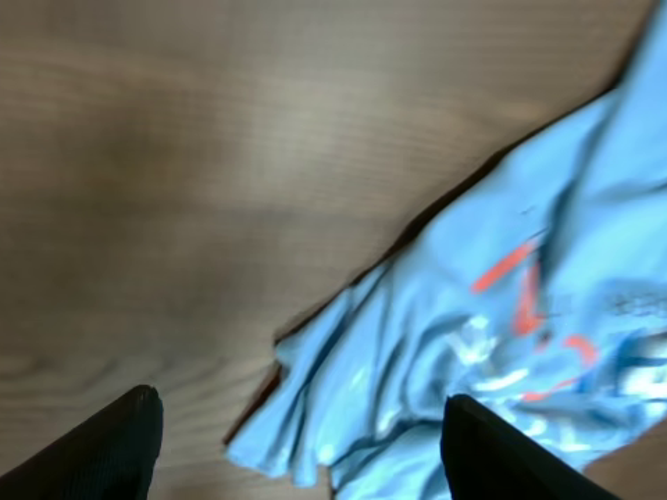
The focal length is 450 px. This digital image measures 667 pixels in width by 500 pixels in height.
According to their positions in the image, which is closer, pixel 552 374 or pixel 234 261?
pixel 234 261

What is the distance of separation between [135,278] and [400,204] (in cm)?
15.4

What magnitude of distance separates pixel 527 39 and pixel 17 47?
0.263 metres

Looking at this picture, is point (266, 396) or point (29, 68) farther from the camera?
point (266, 396)

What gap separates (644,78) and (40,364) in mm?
387

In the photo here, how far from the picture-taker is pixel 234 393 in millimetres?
269

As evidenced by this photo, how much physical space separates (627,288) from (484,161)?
141 mm

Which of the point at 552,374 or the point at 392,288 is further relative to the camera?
the point at 552,374

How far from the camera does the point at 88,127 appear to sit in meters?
0.217

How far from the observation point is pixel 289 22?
0.744ft

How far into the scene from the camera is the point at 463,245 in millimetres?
266

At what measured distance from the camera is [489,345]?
0.939 ft

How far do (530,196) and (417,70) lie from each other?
0.104 metres

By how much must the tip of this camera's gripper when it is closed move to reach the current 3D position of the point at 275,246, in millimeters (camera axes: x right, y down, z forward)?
(-26, -36, 158)

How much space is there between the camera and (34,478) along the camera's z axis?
5.6 centimetres

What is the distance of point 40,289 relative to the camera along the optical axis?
23.0 cm

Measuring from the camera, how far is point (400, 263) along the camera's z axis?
260mm

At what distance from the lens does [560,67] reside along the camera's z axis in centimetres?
26.5

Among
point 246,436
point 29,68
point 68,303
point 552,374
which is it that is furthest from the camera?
point 552,374

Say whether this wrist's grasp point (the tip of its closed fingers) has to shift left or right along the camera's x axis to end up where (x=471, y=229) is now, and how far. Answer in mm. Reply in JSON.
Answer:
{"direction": "right", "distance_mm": 86}

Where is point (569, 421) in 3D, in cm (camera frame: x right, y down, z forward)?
(15.9, 11.6, 31.3)

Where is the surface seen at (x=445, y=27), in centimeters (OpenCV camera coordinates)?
(6.0, -12.0, 24.5)

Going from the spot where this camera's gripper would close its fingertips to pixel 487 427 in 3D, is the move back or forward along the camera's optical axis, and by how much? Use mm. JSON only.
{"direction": "back", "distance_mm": 18}

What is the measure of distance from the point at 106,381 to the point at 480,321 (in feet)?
0.734

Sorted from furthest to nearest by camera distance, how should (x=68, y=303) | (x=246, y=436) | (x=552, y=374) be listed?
(x=552, y=374), (x=246, y=436), (x=68, y=303)

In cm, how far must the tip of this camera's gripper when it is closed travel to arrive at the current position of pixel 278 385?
18.7

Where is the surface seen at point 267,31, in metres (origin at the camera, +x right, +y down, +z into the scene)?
(-0.033, -0.110, 0.225)
